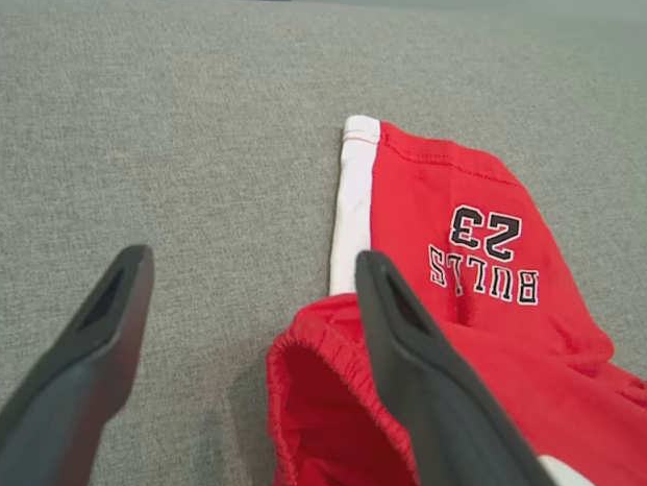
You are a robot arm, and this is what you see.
Q: depth of the garment seen at <512, 358>
No need to be exact.
A: 9 in
Q: depth of point <92, 407>
No need to be exact.
A: 3 in
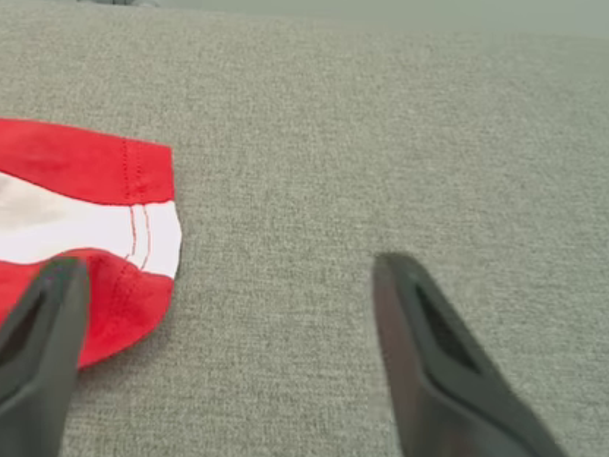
Q: depth of point <497, 191>
No need to be exact.
A: 12 in
Q: depth of point <442, 158>
No need to be exact.
A: 12 in
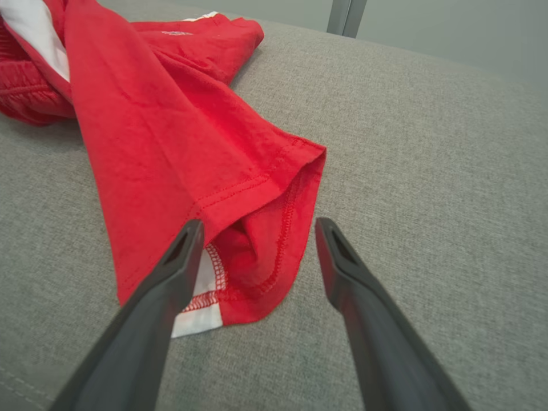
Q: depth of the garment seen at <249, 269>
No need to be exact.
A: 5 in
Q: depth of point <299, 189>
No need to be exact.
A: 6 in
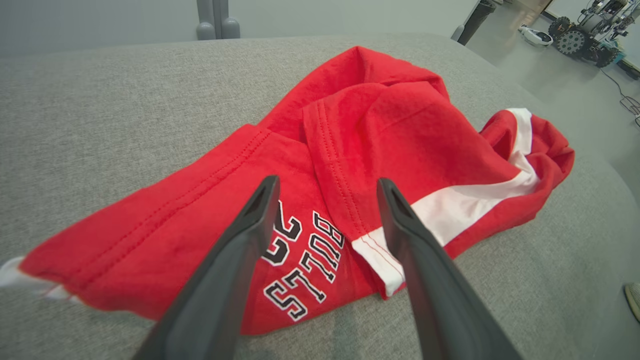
Q: depth of the garment seen at <400, 130>
No need to be exact.
A: 7 in
Q: depth of point <298, 190>
No need to be exact.
A: 6 in
